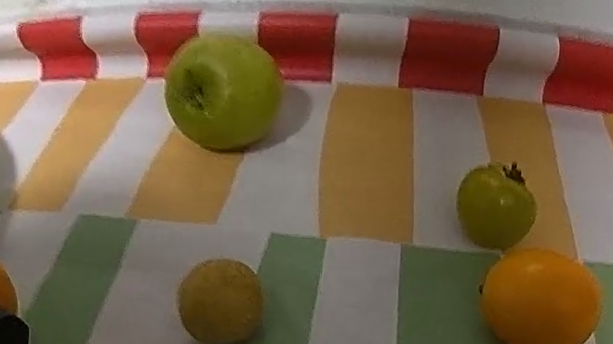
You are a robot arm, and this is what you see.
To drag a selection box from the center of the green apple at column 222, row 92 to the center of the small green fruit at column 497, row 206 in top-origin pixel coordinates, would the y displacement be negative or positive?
positive
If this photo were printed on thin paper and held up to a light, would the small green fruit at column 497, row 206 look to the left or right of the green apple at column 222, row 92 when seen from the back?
left
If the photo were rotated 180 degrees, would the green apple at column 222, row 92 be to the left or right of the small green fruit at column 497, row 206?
right
